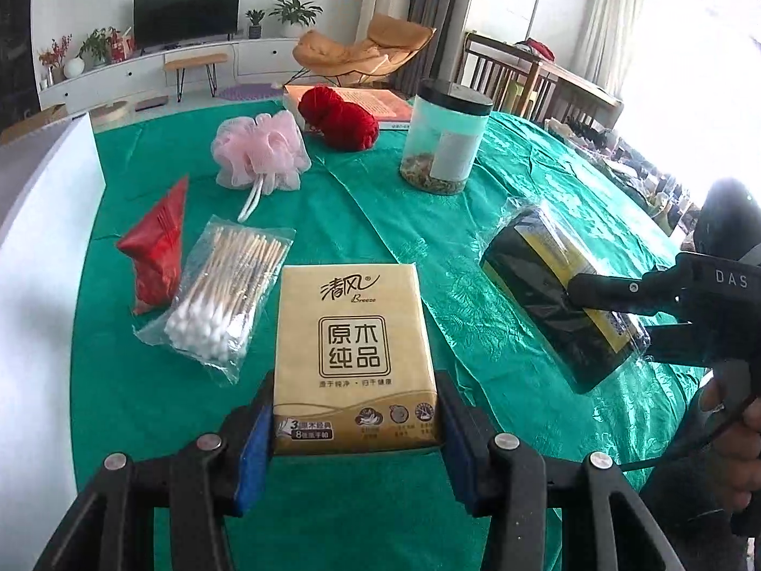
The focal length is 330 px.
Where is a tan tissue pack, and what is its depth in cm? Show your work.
Location: (355, 380)
Endpoints: (276, 360), (430, 356)
Size in the image = sqrt((430 - 276)^2 + (360 - 356)^2) = 154 px
Real size: about 5.1 cm
Distance from the camera = focal length * real size / size in the image = 330 * 5.1 / 154 = 10.9 cm
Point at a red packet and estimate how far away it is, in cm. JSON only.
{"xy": [151, 241], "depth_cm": 12.7}
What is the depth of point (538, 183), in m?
0.44
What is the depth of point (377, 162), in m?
0.39
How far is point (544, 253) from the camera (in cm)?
17.2
